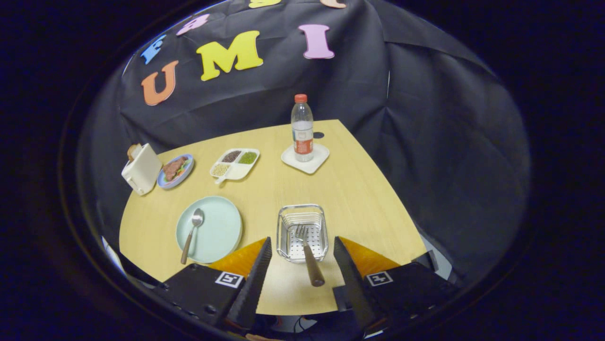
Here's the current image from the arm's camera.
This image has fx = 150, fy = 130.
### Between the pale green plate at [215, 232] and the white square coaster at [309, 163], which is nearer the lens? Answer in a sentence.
Depth-wise, of the white square coaster at [309, 163] and the pale green plate at [215, 232], the nearer is the pale green plate.

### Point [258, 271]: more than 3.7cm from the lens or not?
yes

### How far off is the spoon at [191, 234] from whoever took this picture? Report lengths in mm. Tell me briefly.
From the lens, the spoon at [191, 234] is about 253mm away.

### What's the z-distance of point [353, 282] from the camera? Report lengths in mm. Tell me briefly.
In this image, the depth of point [353, 282] is roughly 68mm.

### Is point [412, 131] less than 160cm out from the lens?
yes

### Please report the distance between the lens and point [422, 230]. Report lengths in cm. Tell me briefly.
Point [422, 230] appears at a camera distance of 70.2cm.

